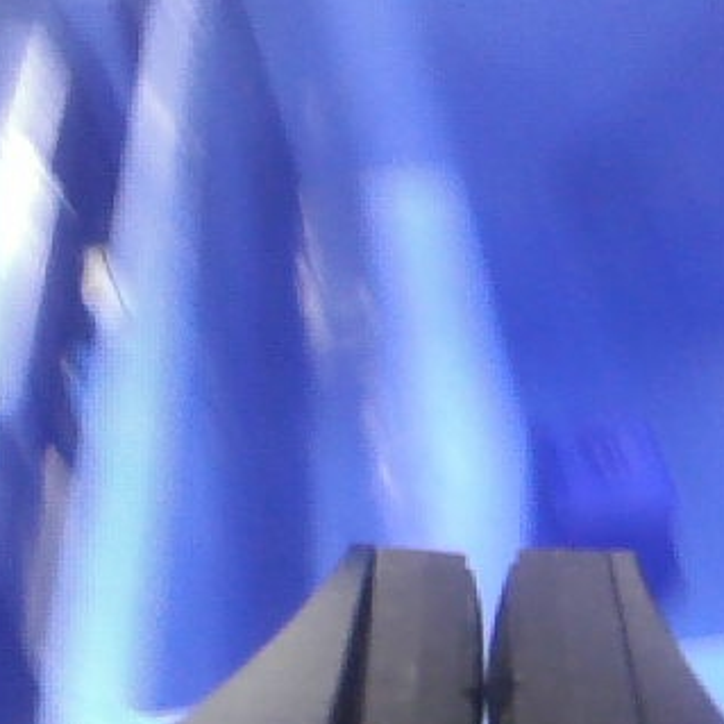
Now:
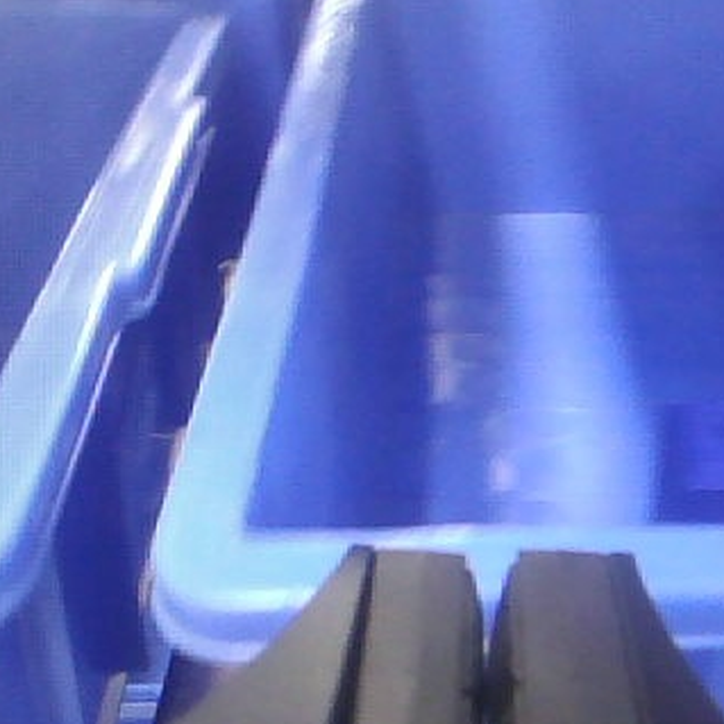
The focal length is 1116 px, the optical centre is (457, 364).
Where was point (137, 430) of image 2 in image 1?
[11, 524]
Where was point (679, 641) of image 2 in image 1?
out of view
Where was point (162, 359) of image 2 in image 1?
[30, 436]
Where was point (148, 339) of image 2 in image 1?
[14, 425]
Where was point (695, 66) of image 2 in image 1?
[550, 34]
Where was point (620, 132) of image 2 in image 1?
[480, 101]
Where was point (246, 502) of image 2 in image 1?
[135, 662]
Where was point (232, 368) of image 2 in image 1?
[108, 501]
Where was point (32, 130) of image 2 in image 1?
out of view
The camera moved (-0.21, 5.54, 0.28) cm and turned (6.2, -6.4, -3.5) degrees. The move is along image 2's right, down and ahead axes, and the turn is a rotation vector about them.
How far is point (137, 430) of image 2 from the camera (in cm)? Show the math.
In image 1: (11, 524)
Lens distortion: small
With the camera's turn undone = (11, 524) rotated by (-6.2, 6.4, 3.5) degrees = (130, 618)
Parallax in y = 618 - 430 = 188 px
Pixels from centre = 618 - 364 = 254 px
Depth = (focal length × move down - pixels from centre × move ahead) / parallax = (1116 × 5.54 - 254 × 0.28) / 188 = (6182.64 - 71.12) / 188 = 6111.52 / 188 = 32.5 cm
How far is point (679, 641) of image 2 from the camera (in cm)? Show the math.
In image 1: out of view, so can't triangulate
Depth by eye ≈ 21.4 cm
